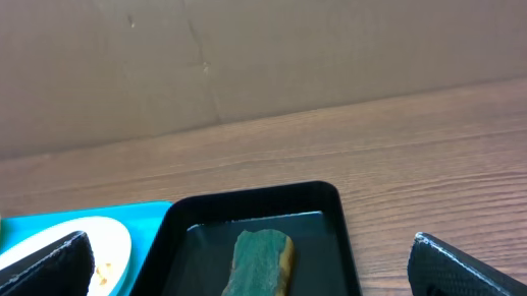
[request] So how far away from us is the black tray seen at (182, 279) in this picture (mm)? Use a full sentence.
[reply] Looking through the camera, the black tray is about 320 millimetres away.
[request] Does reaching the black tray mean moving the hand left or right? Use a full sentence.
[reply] To bring the tool in line with the black tray, nudge it left.
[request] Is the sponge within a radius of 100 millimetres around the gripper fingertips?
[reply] No.
